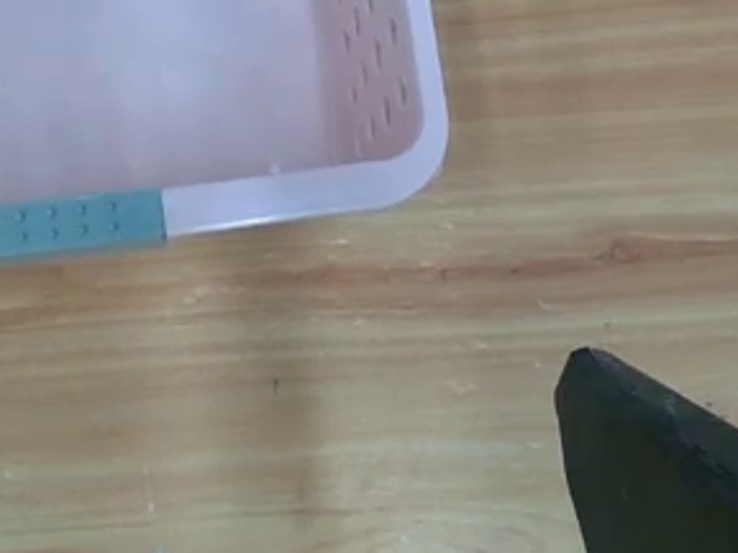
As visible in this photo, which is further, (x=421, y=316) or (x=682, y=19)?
(x=682, y=19)

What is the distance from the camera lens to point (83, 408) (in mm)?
304

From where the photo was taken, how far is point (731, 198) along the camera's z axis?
346mm

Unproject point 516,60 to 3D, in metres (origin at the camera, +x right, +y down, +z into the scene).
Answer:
(0.044, -0.067, 0.341)

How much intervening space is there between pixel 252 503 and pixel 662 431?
0.685ft

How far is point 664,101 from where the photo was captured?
1.137 feet

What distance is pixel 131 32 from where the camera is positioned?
1.049ft

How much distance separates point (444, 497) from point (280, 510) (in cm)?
4.7

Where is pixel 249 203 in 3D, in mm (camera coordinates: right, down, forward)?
(-26, -16, 235)

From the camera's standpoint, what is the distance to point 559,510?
1.059 ft

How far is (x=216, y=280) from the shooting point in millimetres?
315

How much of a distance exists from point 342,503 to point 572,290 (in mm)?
92

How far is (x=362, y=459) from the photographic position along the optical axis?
315 mm

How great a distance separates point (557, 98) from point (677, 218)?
0.169ft

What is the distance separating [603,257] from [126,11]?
16.0cm

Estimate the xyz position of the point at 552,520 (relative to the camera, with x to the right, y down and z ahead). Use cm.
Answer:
(5.1, 6.9, 32.2)

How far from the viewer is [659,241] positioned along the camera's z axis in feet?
1.115

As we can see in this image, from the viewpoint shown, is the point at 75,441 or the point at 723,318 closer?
the point at 75,441

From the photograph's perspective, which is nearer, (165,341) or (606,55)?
(165,341)

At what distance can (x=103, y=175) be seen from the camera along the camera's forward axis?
12.29 inches

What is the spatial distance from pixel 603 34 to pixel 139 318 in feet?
0.548
